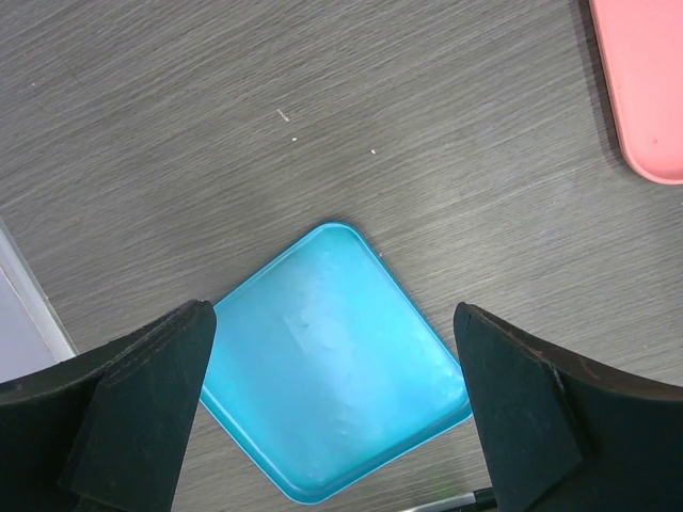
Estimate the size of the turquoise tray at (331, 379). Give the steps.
True size ~ 18.5 cm
Edges: (250, 278), (389, 460)
Apparent size = sqrt((389 - 250)**2 + (460 - 278)**2) = 229 px
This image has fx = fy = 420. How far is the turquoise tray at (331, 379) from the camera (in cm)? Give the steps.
Distance from the camera = focal length * true size / apparent size = 420 * 18.5 / 229 = 33.9 cm
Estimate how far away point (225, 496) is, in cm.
37.1
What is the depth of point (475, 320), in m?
0.128
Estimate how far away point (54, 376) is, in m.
0.080
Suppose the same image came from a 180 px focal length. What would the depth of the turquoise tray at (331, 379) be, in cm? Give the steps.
Distance from the camera = focal length * true size / apparent size = 180 * 18.5 / 229 = 14.5 cm
